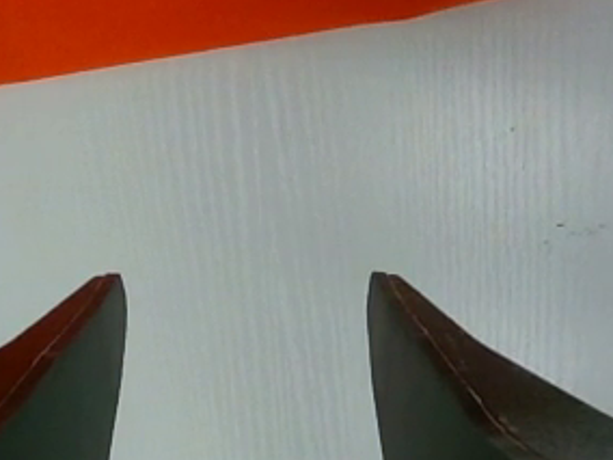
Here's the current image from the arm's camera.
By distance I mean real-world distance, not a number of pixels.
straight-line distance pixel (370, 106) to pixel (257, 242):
7.4 cm.
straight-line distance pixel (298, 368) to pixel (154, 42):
14.7 cm.
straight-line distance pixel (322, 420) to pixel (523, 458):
28.8 cm.
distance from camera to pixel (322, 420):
35.4 cm.
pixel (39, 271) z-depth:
36.5 cm.
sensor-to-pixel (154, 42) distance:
27.4 cm.
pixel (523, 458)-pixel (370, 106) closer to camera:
Pixel (523, 458).
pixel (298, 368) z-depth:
34.4 cm.
